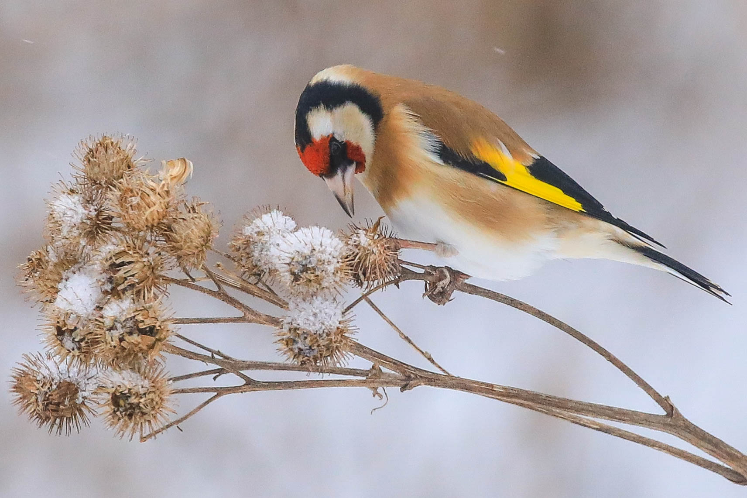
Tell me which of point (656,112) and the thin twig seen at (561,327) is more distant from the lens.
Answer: point (656,112)
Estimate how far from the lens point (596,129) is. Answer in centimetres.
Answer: 29.7
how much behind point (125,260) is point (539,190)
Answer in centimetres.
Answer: 5.6
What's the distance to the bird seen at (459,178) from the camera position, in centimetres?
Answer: 21.9
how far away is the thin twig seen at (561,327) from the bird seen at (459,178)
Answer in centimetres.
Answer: 5.0
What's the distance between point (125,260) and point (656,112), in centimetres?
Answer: 20.3
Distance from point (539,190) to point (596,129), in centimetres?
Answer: 8.5
